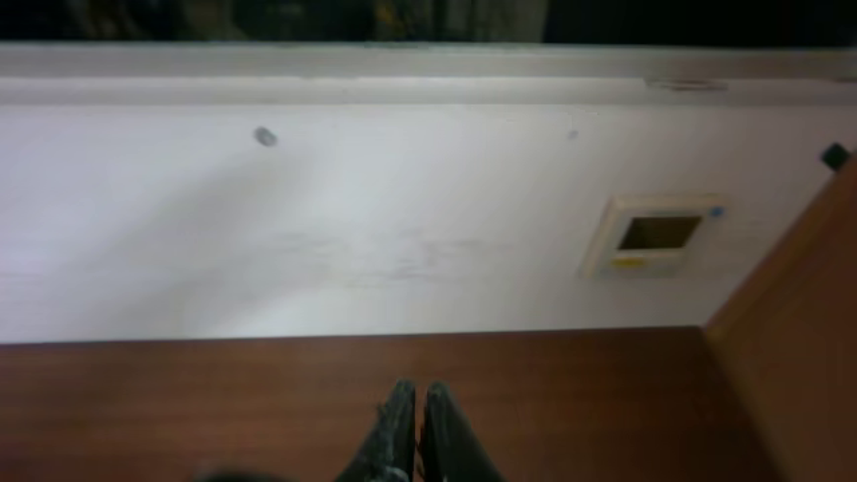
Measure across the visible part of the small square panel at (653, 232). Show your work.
Physical size ~ 7.7 cm
Opposite edges: (625, 233), (692, 231)
Size in the image = sqrt((692 - 625)**2 + (233 - 231)**2) = 67 px
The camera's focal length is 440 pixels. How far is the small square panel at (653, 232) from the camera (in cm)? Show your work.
Depth = focal length * physical size / size in the image = 440 * 7.7 / 67 = 50.6 cm
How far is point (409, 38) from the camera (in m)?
0.38
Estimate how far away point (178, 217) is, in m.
0.44
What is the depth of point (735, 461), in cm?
52.4
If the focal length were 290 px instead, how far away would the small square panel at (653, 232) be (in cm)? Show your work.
Depth = focal length * physical size / size in the image = 290 * 7.7 / 67 = 33.3 cm
